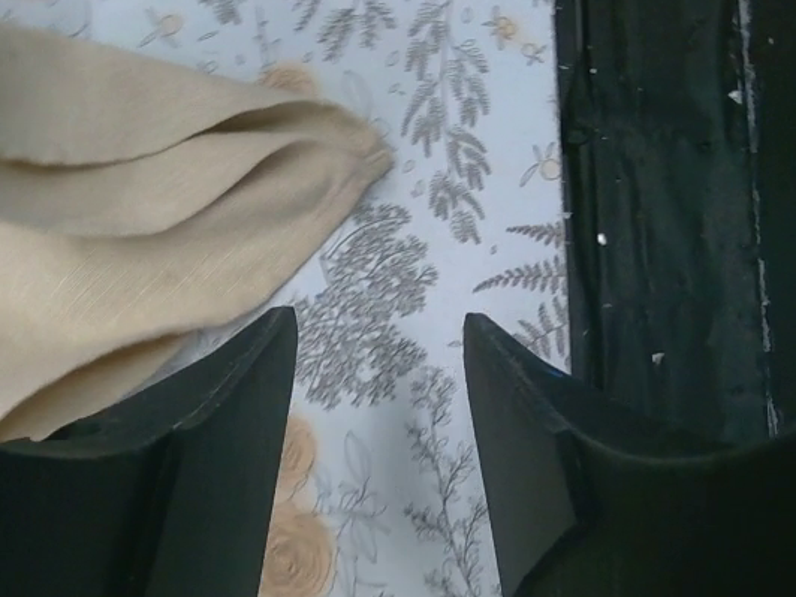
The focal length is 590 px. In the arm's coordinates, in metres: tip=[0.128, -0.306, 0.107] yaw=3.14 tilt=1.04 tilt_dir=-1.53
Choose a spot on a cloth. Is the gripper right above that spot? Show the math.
Cloth: at (117, 199)
Where the gripper would land: (396, 333)
Offset right in the image ≈ -0.117 m
Offset up in the image ≈ 0.056 m
Image right, in the arm's axes = (cos(yaw), sin(yaw)) = (cos(3.14), sin(3.14)) = (-1.000, 0.002)
Image up, in the arm's axes = (-sin(yaw), cos(yaw)) = (-0.002, -1.000)
Move = offset right × image right + offset up × image up = -0.117 × (-1.000, 0.002) + 0.056 × (-0.002, -1.000) = (0.117, -0.056) m
Target = tip + move = (0.128, -0.306) + (0.117, -0.056) = (0.245, -0.362) m
Length of the move = √(0.117² + (-0.056)²) = 0.130 m
Lined up (within 0.02 m)? 0.130 ≥ 0.02, so no
